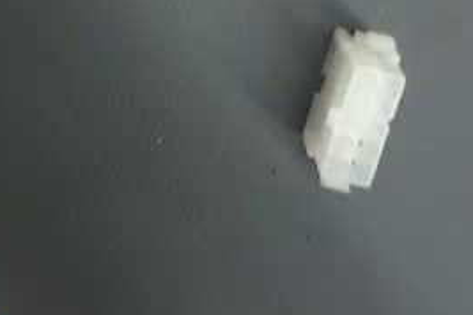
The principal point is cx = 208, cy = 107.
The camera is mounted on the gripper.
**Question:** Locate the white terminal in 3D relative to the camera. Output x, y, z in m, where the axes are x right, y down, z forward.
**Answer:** (0.027, 0.001, 0.197)

